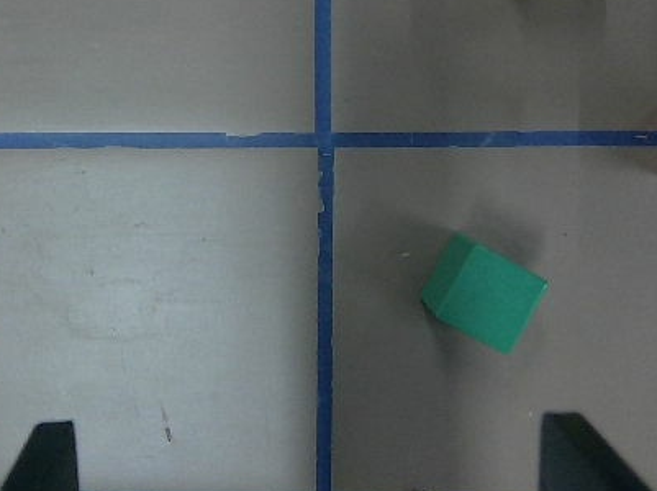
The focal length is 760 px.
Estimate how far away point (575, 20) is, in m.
0.477
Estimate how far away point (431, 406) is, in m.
0.496
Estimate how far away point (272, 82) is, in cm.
48.3
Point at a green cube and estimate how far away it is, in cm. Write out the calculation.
Pixel: (480, 293)
Opposite edges: (436, 268), (529, 320)
Apparent size = √((529 − 436)² + (320 − 268)²) = 107 px
Actual size ≈ 6.0 cm
Depth = focal length × actual size / apparent size = 760 × 6.0 / 107 = 42.6 cm
